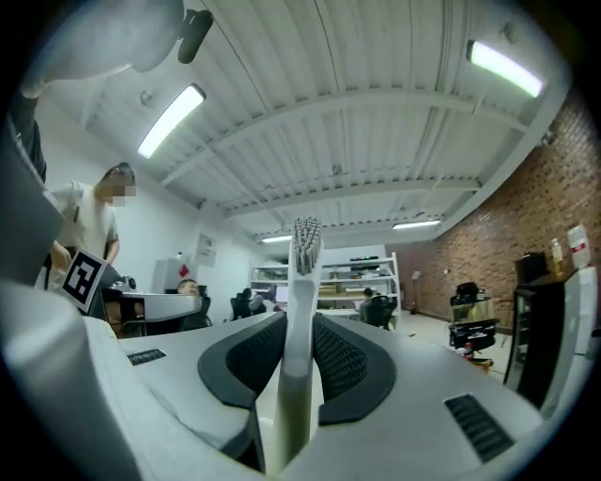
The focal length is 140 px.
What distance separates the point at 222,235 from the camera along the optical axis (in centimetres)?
392.2

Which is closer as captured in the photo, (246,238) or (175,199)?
(175,199)

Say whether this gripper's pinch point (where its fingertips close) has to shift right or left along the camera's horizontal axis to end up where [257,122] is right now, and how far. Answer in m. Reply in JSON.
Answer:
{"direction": "left", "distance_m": 0.485}

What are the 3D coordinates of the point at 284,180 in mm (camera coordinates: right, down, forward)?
(-245, -1300, 2814)

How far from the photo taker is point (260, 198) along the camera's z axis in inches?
131.55

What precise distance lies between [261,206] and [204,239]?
1.704 meters

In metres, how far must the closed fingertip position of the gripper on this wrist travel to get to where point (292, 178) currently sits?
2.967

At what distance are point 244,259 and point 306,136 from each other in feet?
14.049

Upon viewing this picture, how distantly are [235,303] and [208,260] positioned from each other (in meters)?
1.371

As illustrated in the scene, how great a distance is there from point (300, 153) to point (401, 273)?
284.87 inches

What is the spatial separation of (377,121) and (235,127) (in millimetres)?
2028

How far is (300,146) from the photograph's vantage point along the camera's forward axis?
6.580 feet

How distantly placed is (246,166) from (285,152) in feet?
2.690

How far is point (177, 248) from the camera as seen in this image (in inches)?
106.77

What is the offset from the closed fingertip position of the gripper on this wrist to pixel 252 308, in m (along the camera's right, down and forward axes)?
(-0.886, 1.286, 2.596)

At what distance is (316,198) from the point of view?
309.4 cm

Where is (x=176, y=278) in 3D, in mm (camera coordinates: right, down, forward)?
(-2056, 606, 1986)

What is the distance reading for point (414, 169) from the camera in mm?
2146

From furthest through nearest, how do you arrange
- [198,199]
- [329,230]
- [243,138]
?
[329,230]
[198,199]
[243,138]

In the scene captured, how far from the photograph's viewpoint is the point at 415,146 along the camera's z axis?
1.671 m

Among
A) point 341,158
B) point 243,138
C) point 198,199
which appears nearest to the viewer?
point 243,138

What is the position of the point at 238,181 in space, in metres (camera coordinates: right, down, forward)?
(-1.274, -1.359, 2.875)

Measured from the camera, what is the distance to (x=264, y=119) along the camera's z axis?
1.452 meters

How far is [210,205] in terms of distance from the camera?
357.6cm

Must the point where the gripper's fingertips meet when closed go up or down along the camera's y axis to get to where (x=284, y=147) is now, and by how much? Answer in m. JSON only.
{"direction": "up", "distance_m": 1.601}
